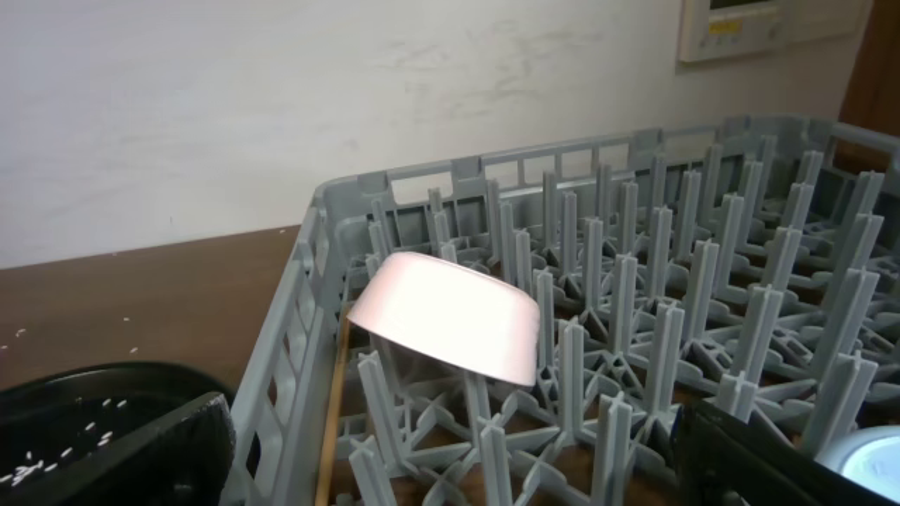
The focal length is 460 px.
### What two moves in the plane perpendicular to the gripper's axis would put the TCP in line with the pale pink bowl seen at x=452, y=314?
Right 0.002 meters / down 0.056 meters.

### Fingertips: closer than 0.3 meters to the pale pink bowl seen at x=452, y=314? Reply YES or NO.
YES.

